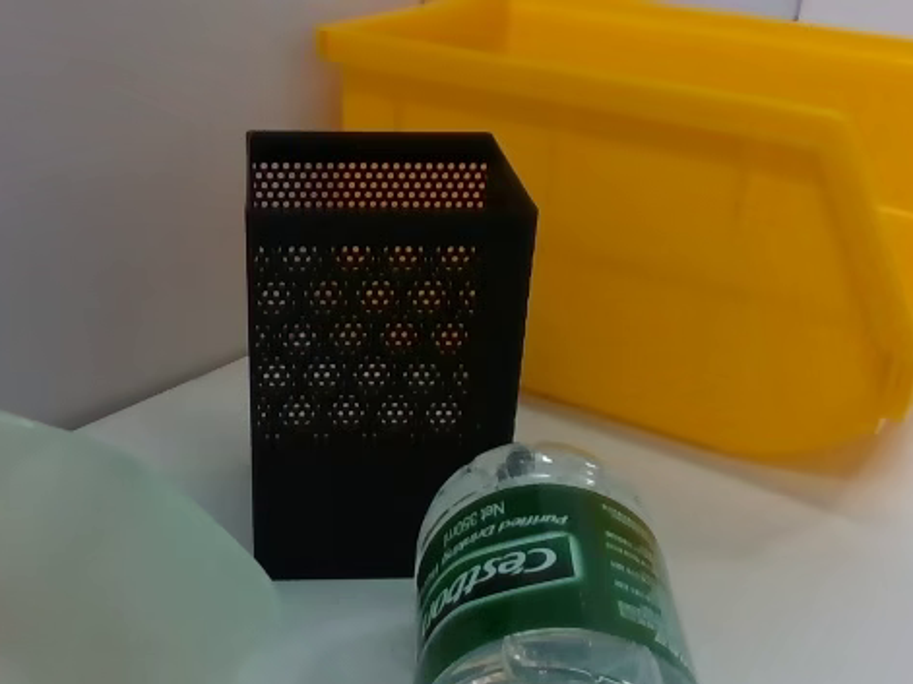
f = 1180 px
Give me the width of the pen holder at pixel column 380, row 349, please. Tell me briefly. It's about 0.069m across.
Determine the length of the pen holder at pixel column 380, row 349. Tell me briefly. close to 0.129m
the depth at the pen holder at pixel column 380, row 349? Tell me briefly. The camera is 0.302m from the pen holder at pixel column 380, row 349.
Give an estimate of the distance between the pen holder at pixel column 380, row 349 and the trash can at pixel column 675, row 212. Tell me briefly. My estimate is 0.126m.
